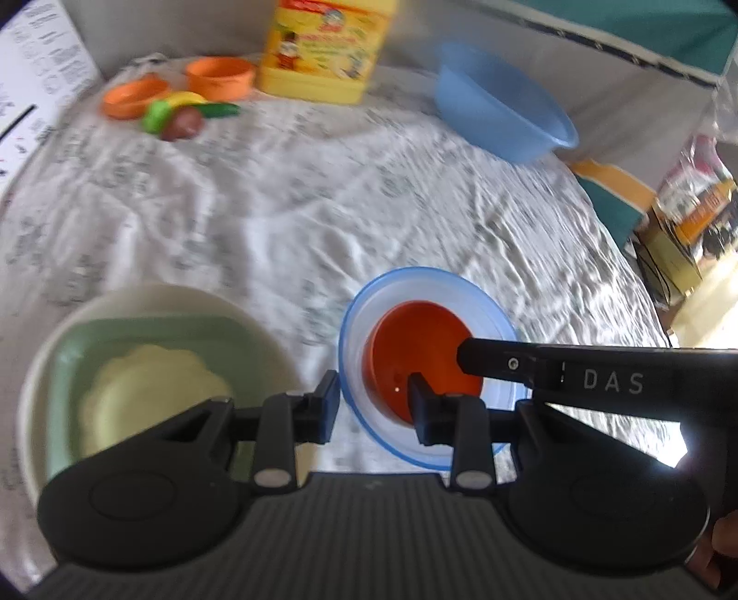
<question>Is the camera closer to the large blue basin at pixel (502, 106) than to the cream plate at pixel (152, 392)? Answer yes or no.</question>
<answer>no</answer>
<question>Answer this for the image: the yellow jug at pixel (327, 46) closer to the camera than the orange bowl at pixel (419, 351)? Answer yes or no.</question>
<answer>no</answer>
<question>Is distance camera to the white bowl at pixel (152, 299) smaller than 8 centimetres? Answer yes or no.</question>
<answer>no</answer>
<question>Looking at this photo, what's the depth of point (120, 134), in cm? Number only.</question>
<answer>27.8</answer>
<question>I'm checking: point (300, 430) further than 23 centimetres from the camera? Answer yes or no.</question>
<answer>no</answer>
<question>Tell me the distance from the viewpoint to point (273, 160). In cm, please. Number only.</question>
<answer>31.5</answer>
